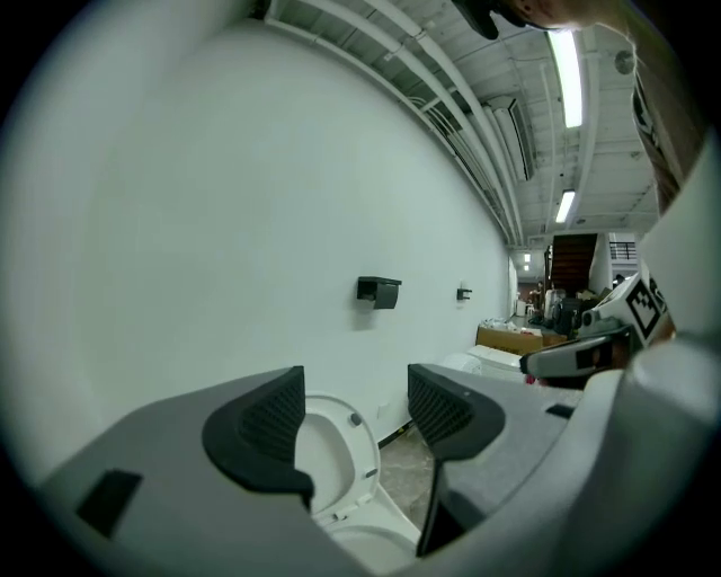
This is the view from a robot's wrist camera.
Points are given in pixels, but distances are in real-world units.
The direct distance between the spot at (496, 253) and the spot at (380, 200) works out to 3.23 m.
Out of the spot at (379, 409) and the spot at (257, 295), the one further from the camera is the spot at (379, 409).
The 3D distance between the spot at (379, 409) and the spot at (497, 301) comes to 3.41 m.
